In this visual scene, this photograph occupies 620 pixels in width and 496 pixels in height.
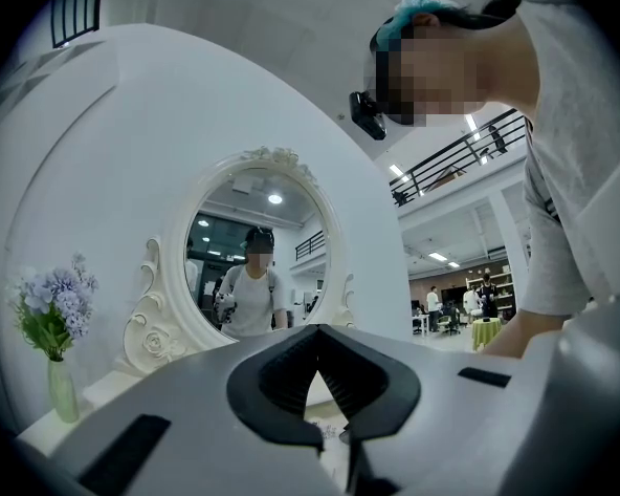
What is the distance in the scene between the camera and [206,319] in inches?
12.42

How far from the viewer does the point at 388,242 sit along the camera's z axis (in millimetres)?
862

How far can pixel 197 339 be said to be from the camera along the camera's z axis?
27.8 cm

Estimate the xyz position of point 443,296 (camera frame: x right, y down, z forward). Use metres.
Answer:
(5.738, 2.120, 5.428)

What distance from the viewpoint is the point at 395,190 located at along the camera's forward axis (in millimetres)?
3320

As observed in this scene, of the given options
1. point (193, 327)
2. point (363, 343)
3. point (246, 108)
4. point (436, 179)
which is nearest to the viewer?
point (363, 343)

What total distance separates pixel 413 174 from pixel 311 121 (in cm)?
326.7

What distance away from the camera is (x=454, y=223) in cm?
260.1

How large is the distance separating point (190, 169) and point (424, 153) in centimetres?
536.6

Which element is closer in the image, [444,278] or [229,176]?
[229,176]

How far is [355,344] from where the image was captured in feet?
0.250

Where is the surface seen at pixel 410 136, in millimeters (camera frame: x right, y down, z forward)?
(2600, -2910, 3173)

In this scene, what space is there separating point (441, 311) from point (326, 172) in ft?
23.816

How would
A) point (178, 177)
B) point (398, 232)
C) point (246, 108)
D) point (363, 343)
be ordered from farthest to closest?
point (398, 232) → point (246, 108) → point (178, 177) → point (363, 343)

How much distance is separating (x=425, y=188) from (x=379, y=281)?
329.0cm

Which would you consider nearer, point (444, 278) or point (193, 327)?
point (193, 327)

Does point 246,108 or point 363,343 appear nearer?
point 363,343

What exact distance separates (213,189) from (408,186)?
3912 mm

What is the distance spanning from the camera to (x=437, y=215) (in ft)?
7.826

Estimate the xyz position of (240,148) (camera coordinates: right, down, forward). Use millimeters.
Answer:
(-244, -345, 470)

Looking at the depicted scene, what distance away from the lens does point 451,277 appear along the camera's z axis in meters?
5.338

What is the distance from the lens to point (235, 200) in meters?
0.464

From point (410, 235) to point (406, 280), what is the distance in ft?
9.329
